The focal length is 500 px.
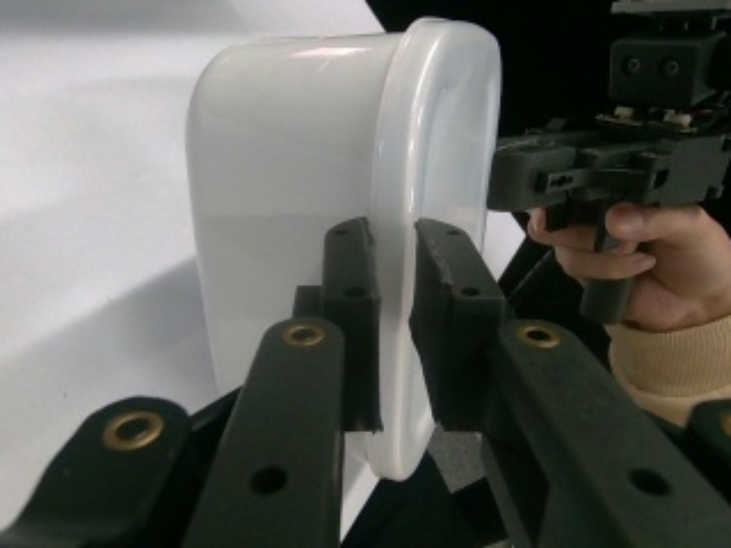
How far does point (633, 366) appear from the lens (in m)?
0.307

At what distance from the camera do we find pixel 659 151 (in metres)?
0.208

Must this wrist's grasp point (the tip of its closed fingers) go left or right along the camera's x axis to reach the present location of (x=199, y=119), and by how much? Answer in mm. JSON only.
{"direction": "left", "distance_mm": 58}

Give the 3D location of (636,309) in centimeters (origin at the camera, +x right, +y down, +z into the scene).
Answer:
(15.1, 2.0, 27.9)

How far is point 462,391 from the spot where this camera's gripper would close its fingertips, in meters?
0.033

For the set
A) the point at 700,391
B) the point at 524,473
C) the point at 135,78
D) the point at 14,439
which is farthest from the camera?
the point at 700,391

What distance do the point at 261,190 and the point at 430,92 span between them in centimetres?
5.6

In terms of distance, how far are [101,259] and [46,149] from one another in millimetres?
49

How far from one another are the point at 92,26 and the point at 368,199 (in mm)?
195

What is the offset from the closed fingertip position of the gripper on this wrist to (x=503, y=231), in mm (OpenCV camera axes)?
(127, -44, 377)

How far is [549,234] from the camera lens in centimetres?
26.3

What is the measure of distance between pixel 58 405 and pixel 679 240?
26.6cm

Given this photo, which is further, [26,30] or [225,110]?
[26,30]

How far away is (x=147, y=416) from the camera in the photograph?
0.062 meters

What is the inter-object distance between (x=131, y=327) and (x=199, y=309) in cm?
3.1

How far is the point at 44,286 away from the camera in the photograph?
0.167m

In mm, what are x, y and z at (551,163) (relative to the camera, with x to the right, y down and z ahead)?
(74, -44, 199)

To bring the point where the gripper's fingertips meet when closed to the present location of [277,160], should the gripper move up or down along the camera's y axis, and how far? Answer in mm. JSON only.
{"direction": "up", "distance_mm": 34}

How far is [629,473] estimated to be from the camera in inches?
1.96

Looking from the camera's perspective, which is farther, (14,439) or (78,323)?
(78,323)

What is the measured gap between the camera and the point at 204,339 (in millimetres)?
203

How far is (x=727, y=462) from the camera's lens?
5.5 centimetres

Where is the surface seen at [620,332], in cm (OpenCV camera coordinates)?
(15.6, 3.6, 30.6)

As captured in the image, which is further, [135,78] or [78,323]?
[135,78]

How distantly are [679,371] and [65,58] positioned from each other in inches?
14.15

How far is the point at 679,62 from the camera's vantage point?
224 mm

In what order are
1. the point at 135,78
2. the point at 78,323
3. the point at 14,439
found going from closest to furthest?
the point at 14,439, the point at 78,323, the point at 135,78
